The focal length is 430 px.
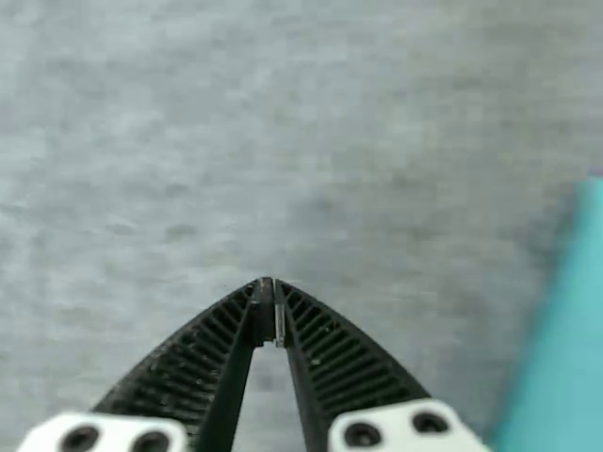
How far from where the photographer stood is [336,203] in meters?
0.142

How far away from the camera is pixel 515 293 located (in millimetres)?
147

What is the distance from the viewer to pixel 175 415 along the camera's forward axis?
7.9cm

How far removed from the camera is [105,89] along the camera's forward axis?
13.6 centimetres

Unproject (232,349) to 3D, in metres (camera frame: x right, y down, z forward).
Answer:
(-0.013, 0.029, 0.097)

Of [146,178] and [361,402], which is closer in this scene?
[361,402]

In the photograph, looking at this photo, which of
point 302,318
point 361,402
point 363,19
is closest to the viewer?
point 361,402

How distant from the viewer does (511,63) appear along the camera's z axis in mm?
136

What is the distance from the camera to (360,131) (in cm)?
13.8

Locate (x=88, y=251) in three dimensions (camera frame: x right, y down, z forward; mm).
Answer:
(-67, 10, 143)

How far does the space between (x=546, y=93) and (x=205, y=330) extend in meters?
0.127

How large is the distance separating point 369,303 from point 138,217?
83 millimetres

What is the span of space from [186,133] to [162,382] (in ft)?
0.262

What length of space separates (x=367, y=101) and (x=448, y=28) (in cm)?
3.3

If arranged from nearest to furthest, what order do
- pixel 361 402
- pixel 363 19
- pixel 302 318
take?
pixel 361 402, pixel 302 318, pixel 363 19

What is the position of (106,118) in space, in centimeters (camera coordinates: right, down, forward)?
(-5.8, -3.3, 13.7)

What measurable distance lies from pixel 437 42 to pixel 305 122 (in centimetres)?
4.8

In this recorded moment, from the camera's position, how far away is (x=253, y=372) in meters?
0.150

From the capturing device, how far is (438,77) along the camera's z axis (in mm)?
136

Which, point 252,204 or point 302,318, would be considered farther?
point 252,204

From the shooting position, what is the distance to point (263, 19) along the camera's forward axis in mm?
133

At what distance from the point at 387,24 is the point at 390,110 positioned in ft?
0.086

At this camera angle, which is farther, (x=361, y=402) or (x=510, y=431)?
(x=510, y=431)
